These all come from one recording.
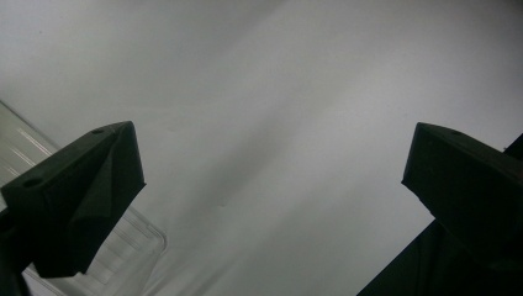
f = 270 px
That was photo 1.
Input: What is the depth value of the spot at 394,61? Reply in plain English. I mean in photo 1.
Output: The camera sees the spot at 394,61 at a depth of 17.1 cm.
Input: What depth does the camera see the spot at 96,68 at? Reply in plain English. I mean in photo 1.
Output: The image puts the spot at 96,68 at a depth of 15.2 cm.
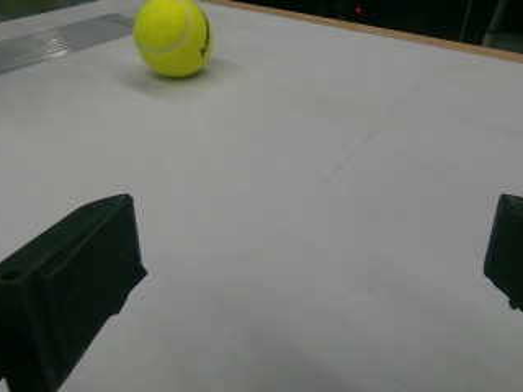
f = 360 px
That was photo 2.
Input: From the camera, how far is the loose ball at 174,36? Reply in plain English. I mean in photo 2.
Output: From where the picture was taken, the loose ball at 174,36 is about 28.5 cm away.
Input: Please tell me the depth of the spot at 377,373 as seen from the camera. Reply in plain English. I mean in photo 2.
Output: The camera sees the spot at 377,373 at a depth of 12.5 cm.
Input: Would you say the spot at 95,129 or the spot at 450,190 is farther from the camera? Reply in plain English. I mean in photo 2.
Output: When the spot at 95,129 and the spot at 450,190 are compared by camera distance, the farther is the spot at 95,129.
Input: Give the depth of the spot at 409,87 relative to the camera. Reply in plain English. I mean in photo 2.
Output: From the lens, the spot at 409,87 is about 30.0 cm away.
